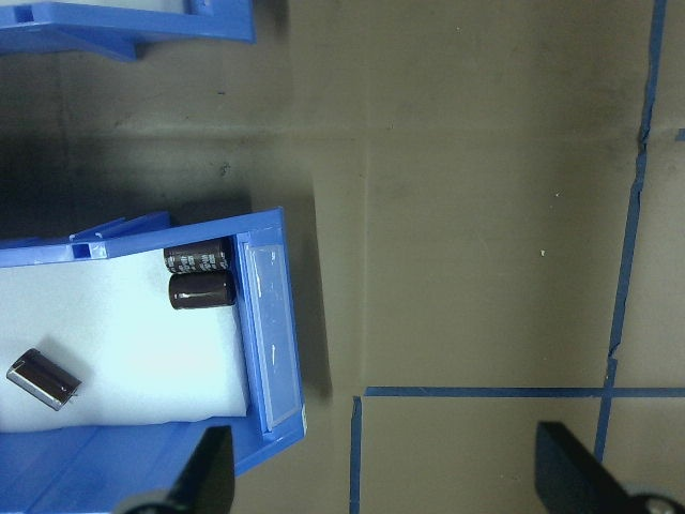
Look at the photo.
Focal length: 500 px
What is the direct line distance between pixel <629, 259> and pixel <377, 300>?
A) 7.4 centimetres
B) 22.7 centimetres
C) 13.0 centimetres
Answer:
B
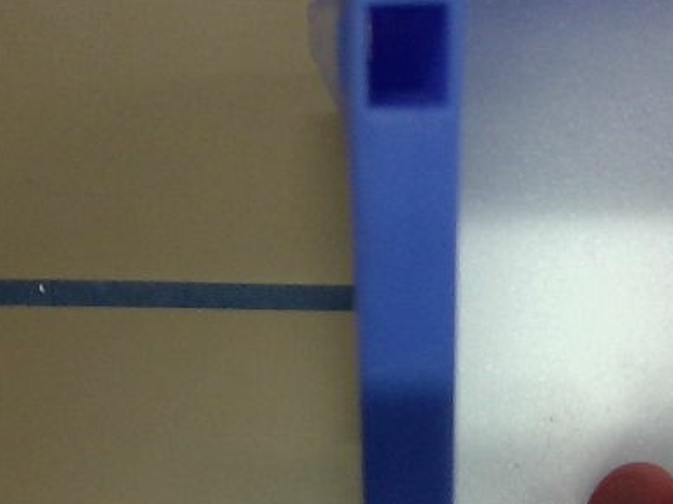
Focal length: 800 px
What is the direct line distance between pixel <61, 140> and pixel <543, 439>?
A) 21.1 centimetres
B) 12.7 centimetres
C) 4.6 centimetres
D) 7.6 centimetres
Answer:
A
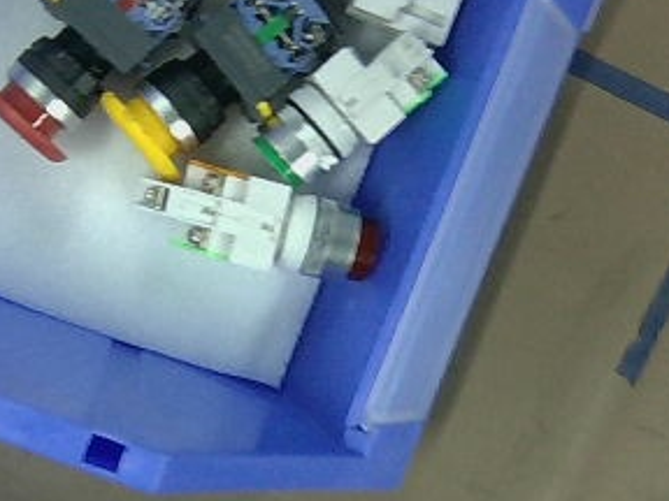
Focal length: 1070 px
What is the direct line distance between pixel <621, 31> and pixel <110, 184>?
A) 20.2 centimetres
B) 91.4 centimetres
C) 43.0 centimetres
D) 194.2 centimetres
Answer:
A
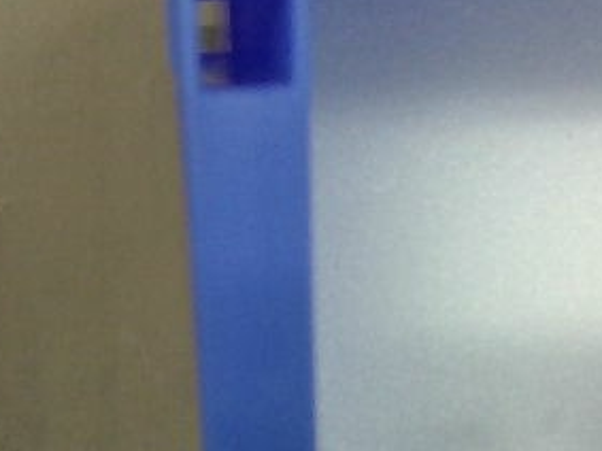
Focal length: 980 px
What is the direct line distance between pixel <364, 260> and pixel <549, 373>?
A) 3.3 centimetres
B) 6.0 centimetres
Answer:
B
